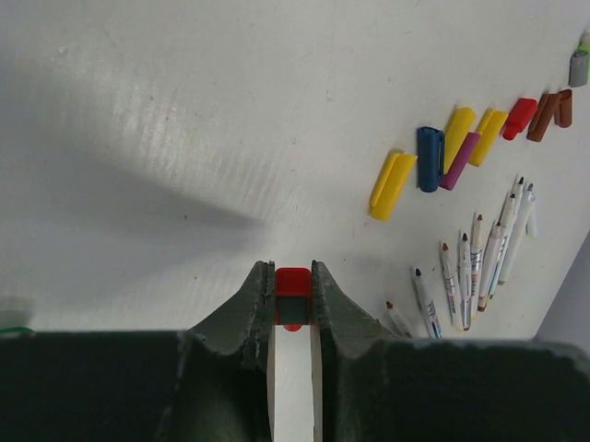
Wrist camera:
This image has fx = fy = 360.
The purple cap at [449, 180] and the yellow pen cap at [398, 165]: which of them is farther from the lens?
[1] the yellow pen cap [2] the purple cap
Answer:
2
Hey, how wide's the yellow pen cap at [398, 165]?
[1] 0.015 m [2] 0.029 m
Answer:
1
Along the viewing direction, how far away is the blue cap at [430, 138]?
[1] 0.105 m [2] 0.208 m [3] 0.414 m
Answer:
2
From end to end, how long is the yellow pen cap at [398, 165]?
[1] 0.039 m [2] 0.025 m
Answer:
1
